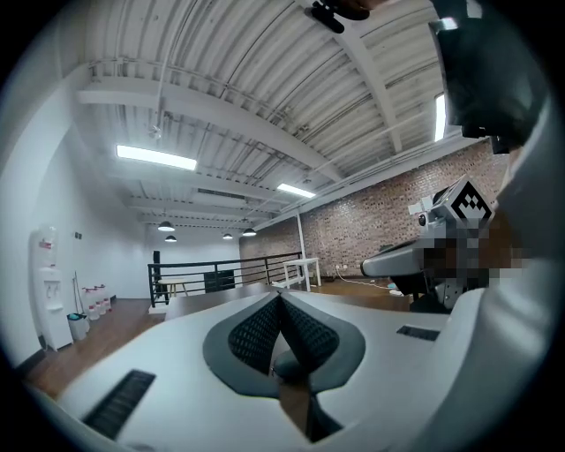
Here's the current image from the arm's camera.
Operator: Which of the spot at [205, 254] and the spot at [261, 150] is at the greater distance from the camera? Answer in JSON.
Robot: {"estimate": "spot at [205, 254]"}
Operator: Which of the spot at [370, 213] and the spot at [320, 137] is at the greater distance from the camera? Answer in JSON.
Robot: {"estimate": "spot at [370, 213]"}
Operator: Which of the spot at [348, 217] and the spot at [267, 153] is at the greater distance from the camera? Answer in JSON.
Robot: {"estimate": "spot at [348, 217]"}
